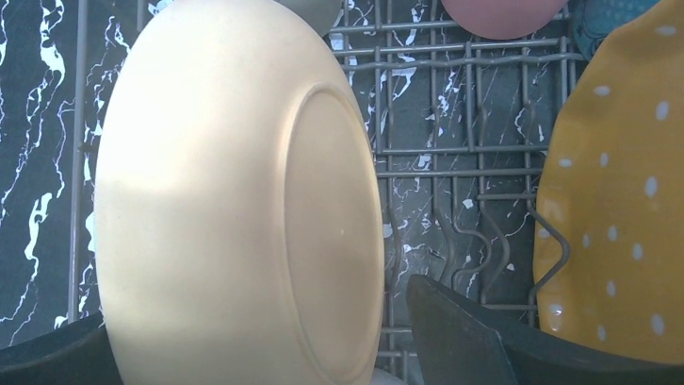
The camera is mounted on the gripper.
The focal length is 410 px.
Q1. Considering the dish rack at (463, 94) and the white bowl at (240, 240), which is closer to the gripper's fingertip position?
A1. The white bowl

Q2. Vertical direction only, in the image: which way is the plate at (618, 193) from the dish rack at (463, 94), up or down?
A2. Down

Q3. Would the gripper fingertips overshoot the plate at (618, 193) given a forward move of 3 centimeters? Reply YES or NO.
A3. NO

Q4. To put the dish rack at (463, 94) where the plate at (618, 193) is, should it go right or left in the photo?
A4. Right

